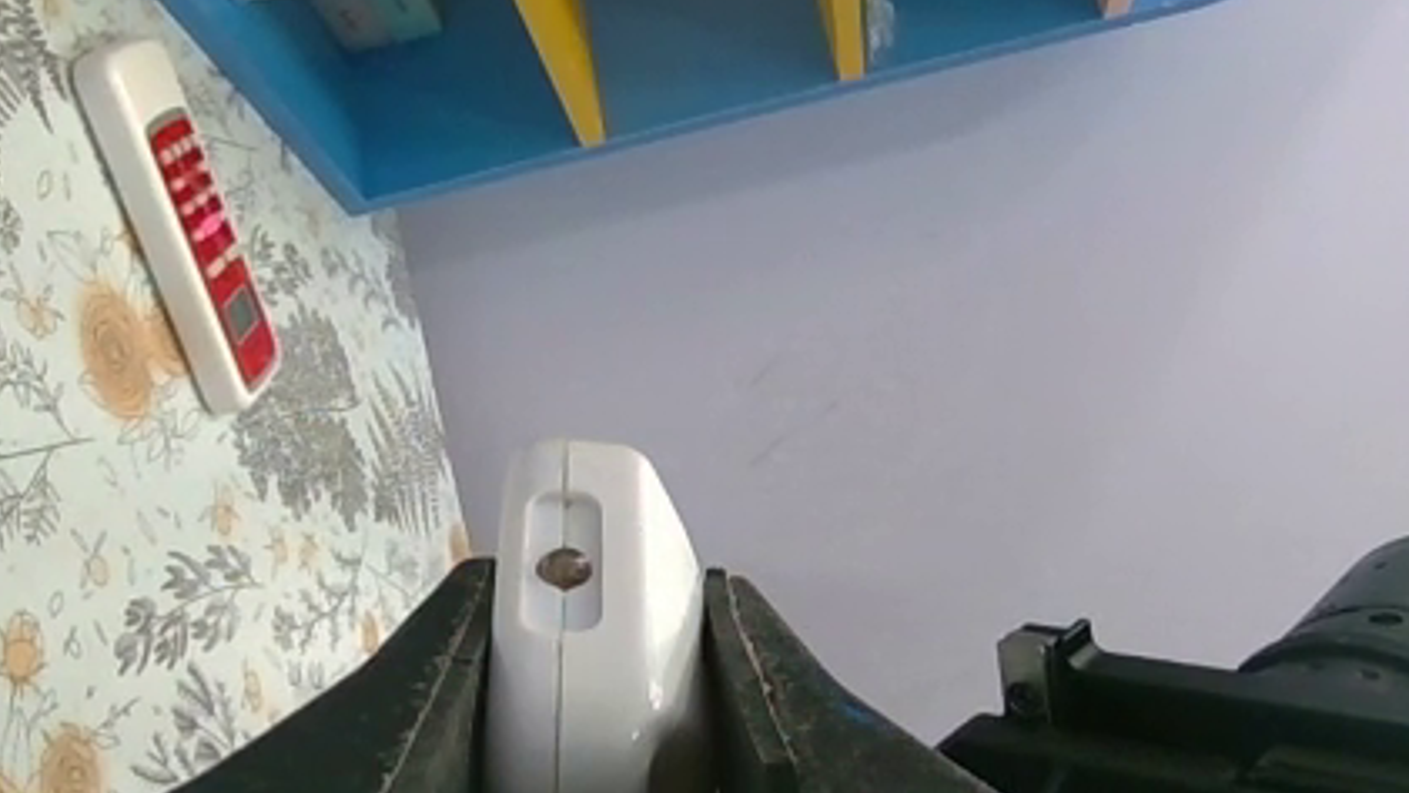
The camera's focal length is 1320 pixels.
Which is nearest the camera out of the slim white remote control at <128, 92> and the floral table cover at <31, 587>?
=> The floral table cover
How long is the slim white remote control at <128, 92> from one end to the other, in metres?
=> 0.129 m
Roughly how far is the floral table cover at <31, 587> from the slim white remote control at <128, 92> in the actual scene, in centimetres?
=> 17.9 cm
